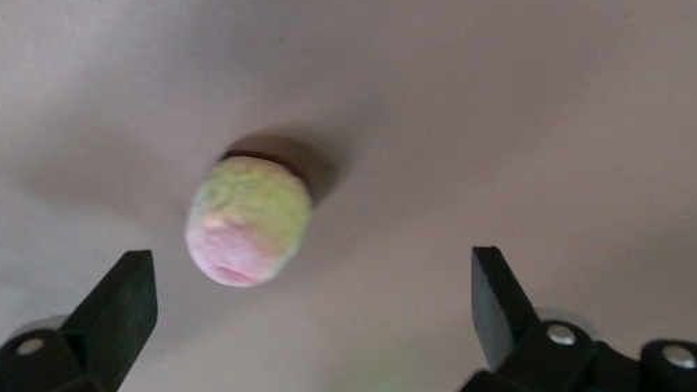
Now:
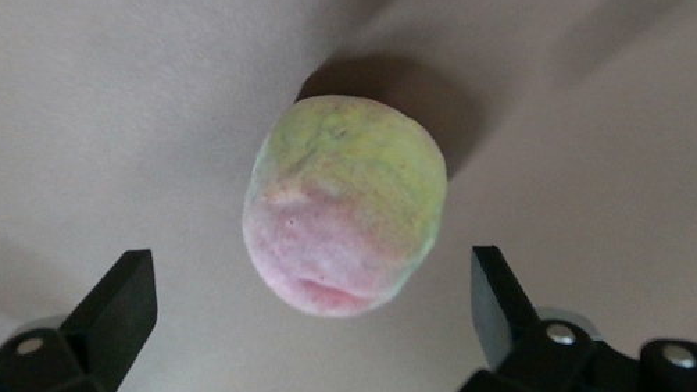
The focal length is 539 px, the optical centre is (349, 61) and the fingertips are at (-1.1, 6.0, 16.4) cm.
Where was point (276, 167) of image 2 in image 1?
[209, 205]
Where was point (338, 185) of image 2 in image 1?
[242, 218]
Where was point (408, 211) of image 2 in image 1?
[282, 233]
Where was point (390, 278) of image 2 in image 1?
[268, 268]
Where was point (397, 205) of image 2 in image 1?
[276, 229]
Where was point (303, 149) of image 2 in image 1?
[225, 196]
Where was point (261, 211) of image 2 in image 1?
[198, 229]
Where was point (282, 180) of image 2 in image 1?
[212, 213]
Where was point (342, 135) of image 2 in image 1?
[248, 188]
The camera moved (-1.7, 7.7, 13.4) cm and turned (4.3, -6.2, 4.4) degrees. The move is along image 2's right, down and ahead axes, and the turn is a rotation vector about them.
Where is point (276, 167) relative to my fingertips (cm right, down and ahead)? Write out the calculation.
Same point in image 1: (209, 205)
Lens distortion: small
Corrected for the turn = (209, 205) rotated by (-4.3, 6.2, -4.4) degrees = (280, 254)
Parallax in y = 254 - 167 = 87 px
Pixels from centre = 254 - 61 = 193 px
Depth = (focal length · move down - pixels from centre · move ahead) / parallax = (539 · 7.7 - 193 · 13.4) / 87 = (4150.3 - 2586.2) / 87 = 1564.1 / 87 = 18.0 cm
Right of the camera = (x - centre x) · depth / focal length = (276 - 349) · 18.0 / 539 = -2.4 cm
Down from the camera = (y - centre y) · depth / focal length = (167 - 61) · 18.0 / 539 = 3.5 cm
Offset = (right, down, depth) - fingertips = (-2.4, 3.5, 18.0) - (-1.1, 6.0, 16.4) = (-1.3, -2.5, 1.6) cm
Is that point where the fingertips would close? no
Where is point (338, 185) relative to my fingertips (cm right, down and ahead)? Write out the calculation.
Same point in image 1: (242, 218)
Lens distortion: small
Corrected for the turn = (242, 218) rotated by (-4.3, 6.2, -4.4) degrees = (314, 266)
Parallax in y = 266 - 185 = 81 px
Pixels from centre = 266 - 61 = 205 px
Depth = (focal length · move down - pixels from centre · move ahead) / parallax = (539 · 7.7 - 205 · 13.4) / 81 = (4150.3 - 2747) / 81 = 1403.3 / 81 = 17.3 cm
Right of the camera = (x - centre x) · depth / focal length = (338 - 349) · 17.3 / 539 = -0.4 cm
Down from the camera = (y - centre y) · depth / focal length = (185 - 61) · 17.3 / 539 = 4.0 cm
Offset = (right, down, depth) - fingertips = (-0.4, 4.0, 17.3) - (-1.1, 6.0, 16.4) = (0.7, -2.0, 0.9) cm
Is that point where the fingertips would close? no
